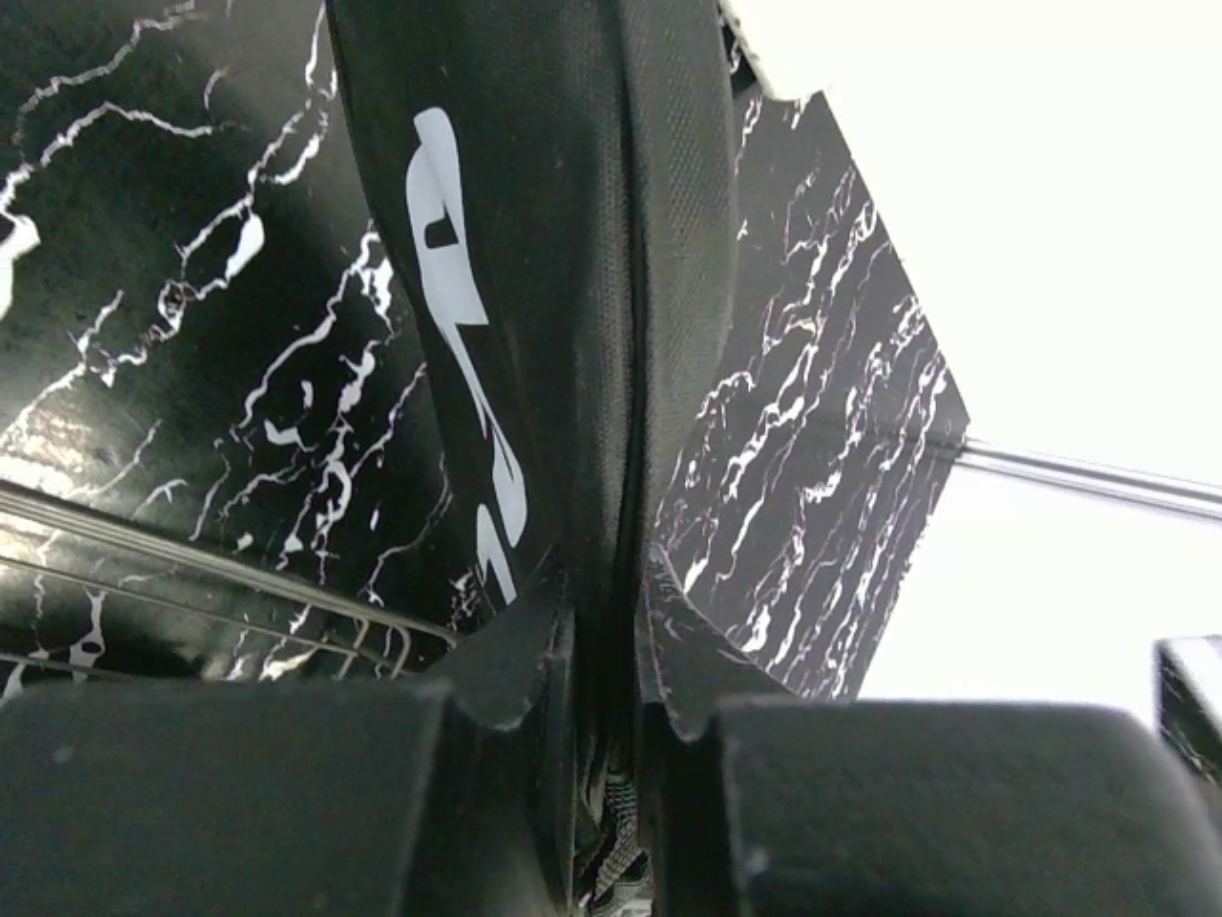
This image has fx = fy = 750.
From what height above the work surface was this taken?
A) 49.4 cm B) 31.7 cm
B) 31.7 cm
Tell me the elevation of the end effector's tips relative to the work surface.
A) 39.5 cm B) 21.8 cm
B) 21.8 cm
